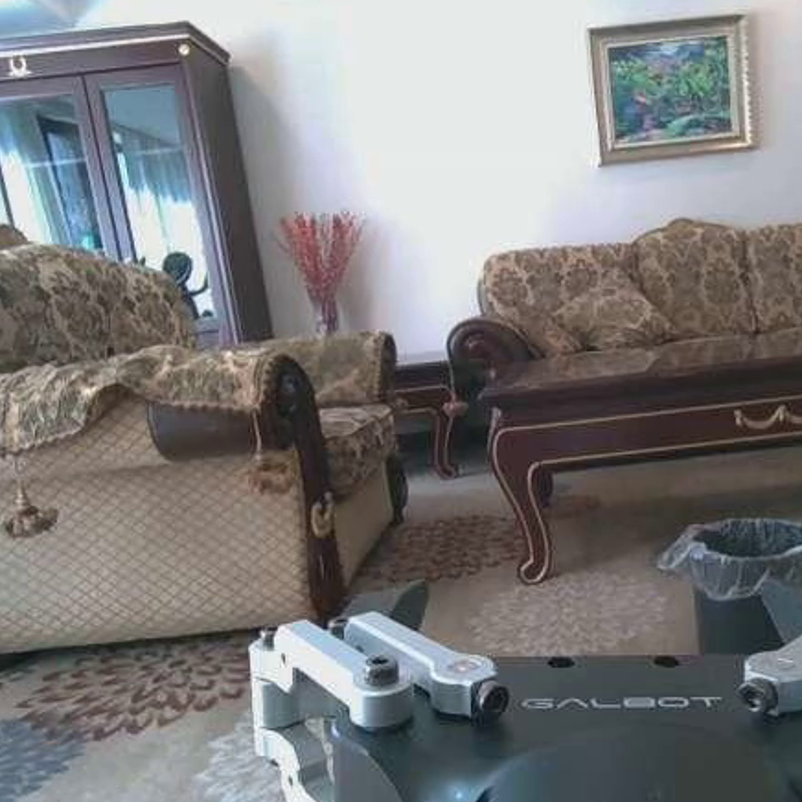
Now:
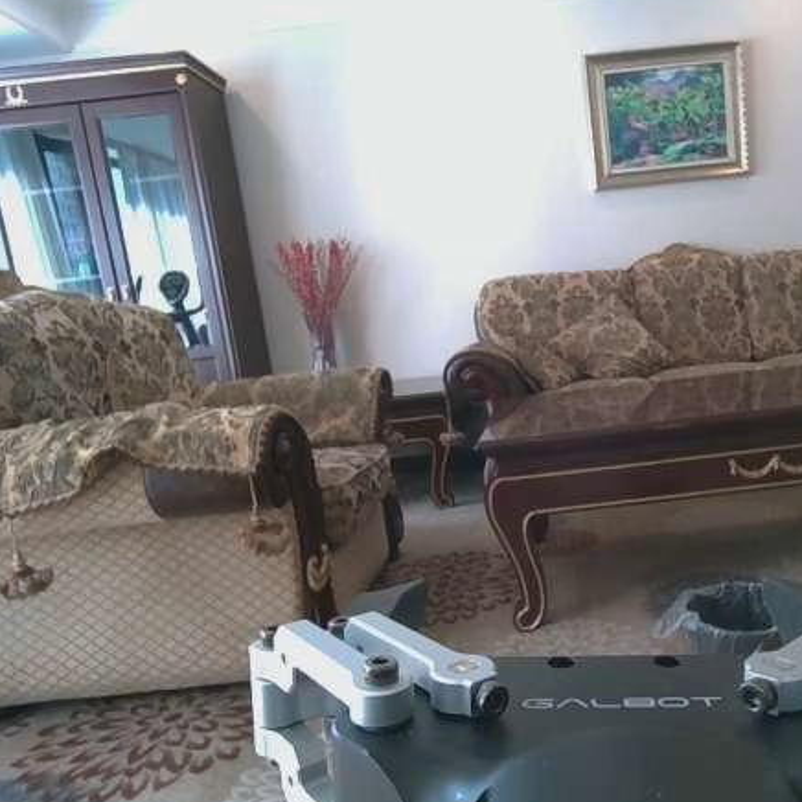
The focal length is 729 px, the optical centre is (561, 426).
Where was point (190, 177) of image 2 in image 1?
[193, 148]
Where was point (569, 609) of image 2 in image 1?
[574, 563]
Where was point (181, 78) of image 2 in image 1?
[184, 48]
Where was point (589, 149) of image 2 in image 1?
[592, 124]
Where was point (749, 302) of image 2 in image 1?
[753, 275]
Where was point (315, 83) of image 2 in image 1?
[318, 57]
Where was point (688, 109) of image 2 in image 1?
[692, 83]
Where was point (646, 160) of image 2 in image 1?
[650, 135]
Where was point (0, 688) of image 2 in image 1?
[4, 633]
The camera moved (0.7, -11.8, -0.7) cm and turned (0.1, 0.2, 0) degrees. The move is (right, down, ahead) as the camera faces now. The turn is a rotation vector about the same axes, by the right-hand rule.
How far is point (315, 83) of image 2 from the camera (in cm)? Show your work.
Match in image 1: (318, 57)
Lens distortion: small
Without the rotation = (318, 57) rotated by (-0.1, -0.2, 0) degrees = (315, 58)
Shift in y = 58 - 83 = -25 px
Pixels from centre = 58 - 426 = -368 px
Depth = (focal length * move down - pixels from centre * move ahead) / shift = (729 * (-11.8) - (-368) * (-0.7)) / (-25) = (-8602.2 - 257.6) / (-25) = -8859.8 / (-25) = 354.4 cm
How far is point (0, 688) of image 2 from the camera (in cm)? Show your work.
Match in image 1: (4, 633)
Lens distortion: small
Without the rotation = (4, 633) rotated by (-0.1, -0.2, 0) degrees = (0, 635)
Shift in y = 635 - 688 = -53 px
Pixels from centre = 635 - 426 = 209 px
Depth = (focal length * move down - pixels from centre * move ahead) / shift = (729 * (-11.8) - 209 * (-0.7)) / (-53) = (-8602.2 - (-146.3)) / (-53) = -8455.9 / (-53) = 159.5 cm
